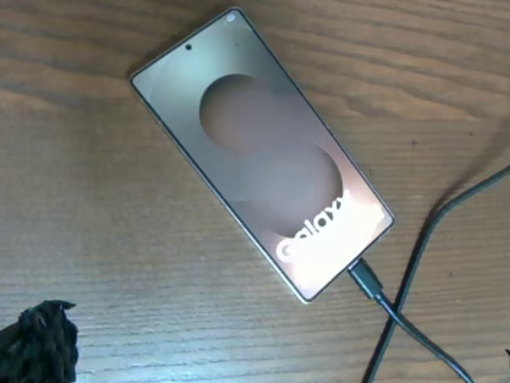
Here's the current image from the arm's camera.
Looking at the image, is the phone located at x=218, y=90 situated on the gripper's left or right?
A) left
B) right
Answer: A) left
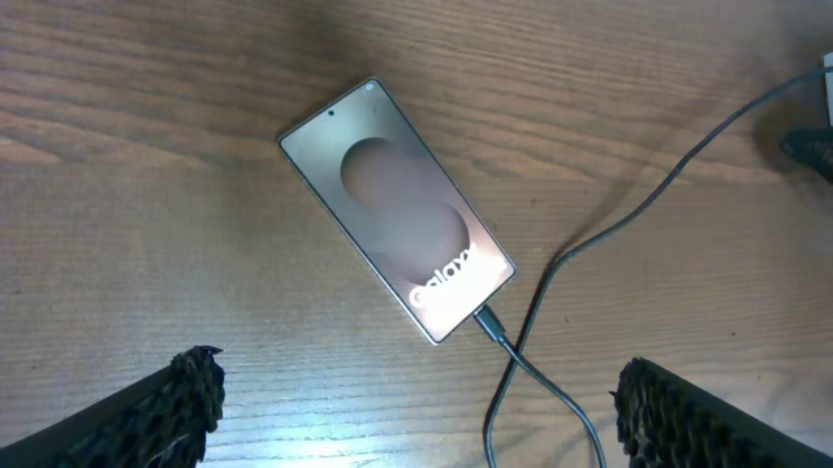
Looking at the image, is the phone located at x=362, y=160 situated on the gripper's left or right?
A) right
B) left
Answer: B) left
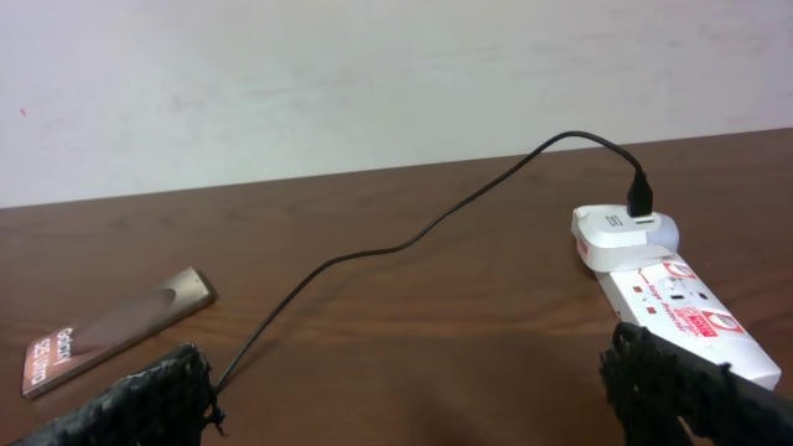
Looking at the image, is the white adapter located at x=662, y=299 situated on the gripper's left or right?
A) left
B) right
Answer: B) right
